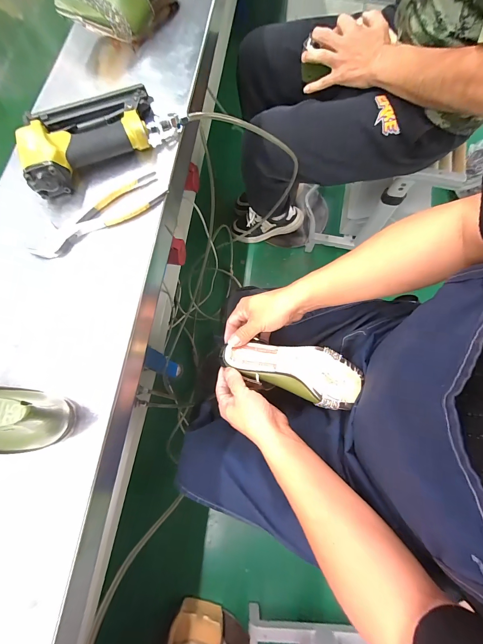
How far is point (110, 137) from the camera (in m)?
0.383
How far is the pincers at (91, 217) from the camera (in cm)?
38.2
